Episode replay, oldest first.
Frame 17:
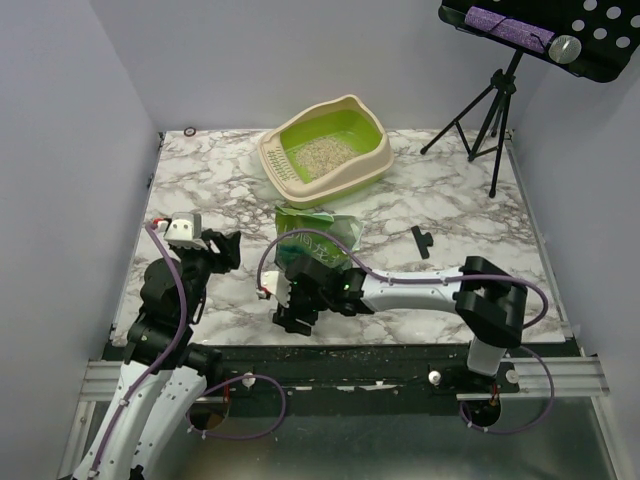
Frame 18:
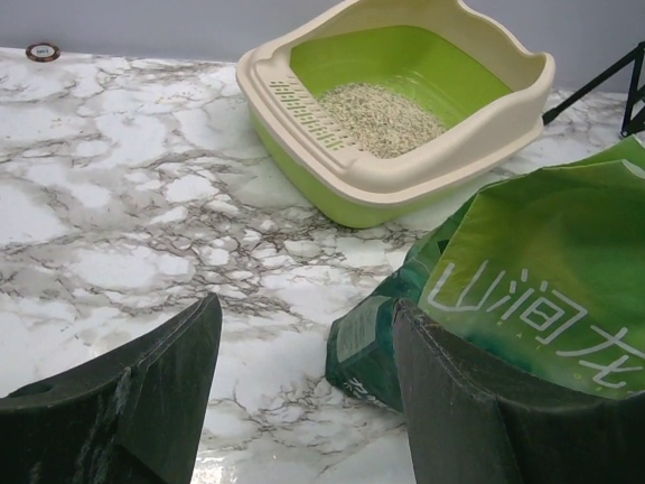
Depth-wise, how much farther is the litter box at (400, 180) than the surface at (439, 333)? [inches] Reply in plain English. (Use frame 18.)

About 12.9 inches further away.

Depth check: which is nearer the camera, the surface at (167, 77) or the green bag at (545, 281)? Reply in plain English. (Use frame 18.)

The green bag at (545, 281) is closest.

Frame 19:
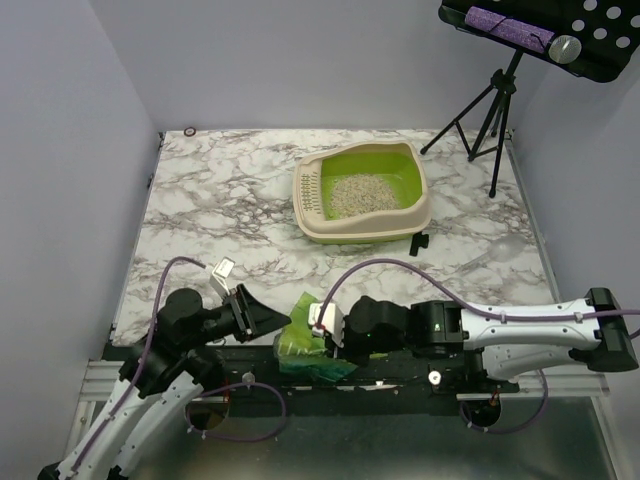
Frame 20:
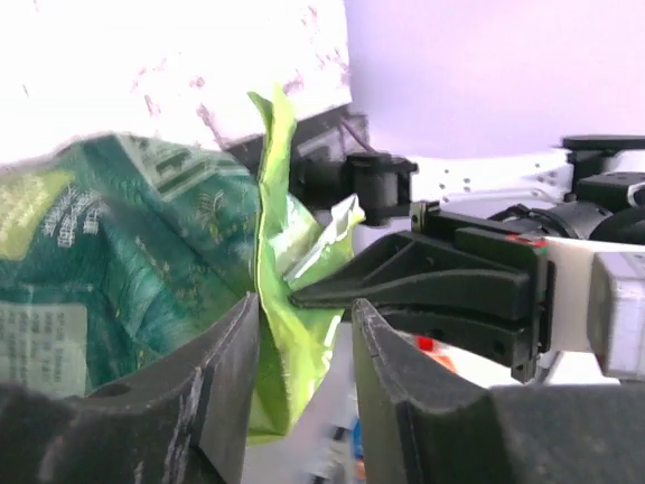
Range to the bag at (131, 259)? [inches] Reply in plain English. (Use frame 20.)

The bag at (131, 259) sits about 7.7 inches away.

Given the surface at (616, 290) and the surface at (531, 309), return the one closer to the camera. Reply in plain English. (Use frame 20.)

the surface at (616, 290)

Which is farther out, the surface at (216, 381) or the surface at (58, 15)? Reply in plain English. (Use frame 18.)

The surface at (58, 15) is further away.

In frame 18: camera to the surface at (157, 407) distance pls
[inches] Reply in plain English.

The depth is 3.7 inches.

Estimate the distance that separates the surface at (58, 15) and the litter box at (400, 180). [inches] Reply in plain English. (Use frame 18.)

19.8 inches or so.

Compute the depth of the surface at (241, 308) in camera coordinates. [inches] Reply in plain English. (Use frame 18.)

Approximately 16.8 inches.

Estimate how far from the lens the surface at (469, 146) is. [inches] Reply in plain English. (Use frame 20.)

Around 30.8 inches.

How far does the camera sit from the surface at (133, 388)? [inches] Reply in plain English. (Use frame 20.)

The depth is 2.9 inches.

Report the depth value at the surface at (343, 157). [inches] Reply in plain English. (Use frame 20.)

Roughly 29.0 inches.

